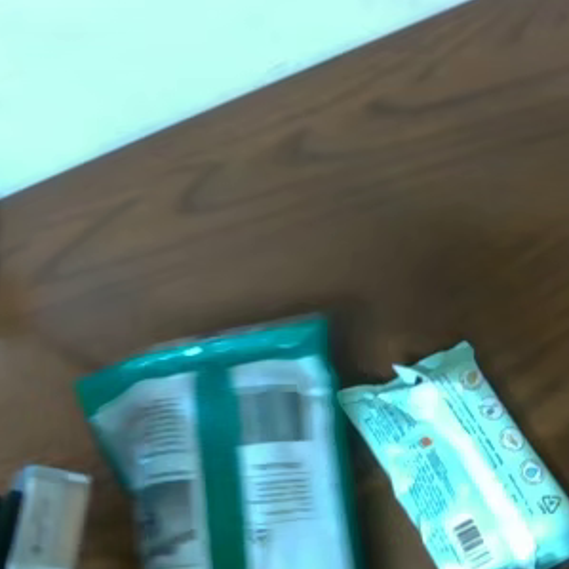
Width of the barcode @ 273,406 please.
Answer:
37 millimeters
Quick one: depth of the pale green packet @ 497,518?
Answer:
320 millimeters
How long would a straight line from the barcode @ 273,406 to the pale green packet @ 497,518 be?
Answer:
135 millimeters
